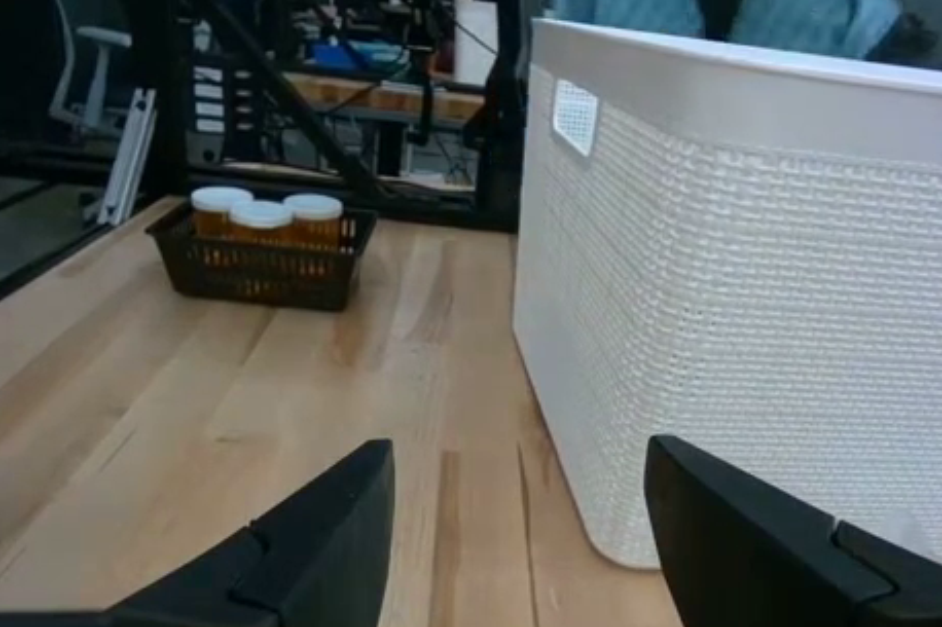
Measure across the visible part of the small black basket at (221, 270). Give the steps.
True size ≈ 14.2 cm
Opposite edges: (160, 252), (357, 261)
Size in pixels = √((357 − 160)² + (261 − 252)²) = 197 px
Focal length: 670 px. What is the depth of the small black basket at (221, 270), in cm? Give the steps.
Distance = focal length × true size ÷ size in pixels = 670 × 14.2 ÷ 197 = 48.3 cm
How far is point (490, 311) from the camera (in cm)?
55.5
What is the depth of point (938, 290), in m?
0.219
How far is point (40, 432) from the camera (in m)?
0.349
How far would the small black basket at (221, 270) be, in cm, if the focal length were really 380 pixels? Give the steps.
Distance = focal length × true size ÷ size in pixels = 380 × 14.2 ÷ 197 = 27.4 cm
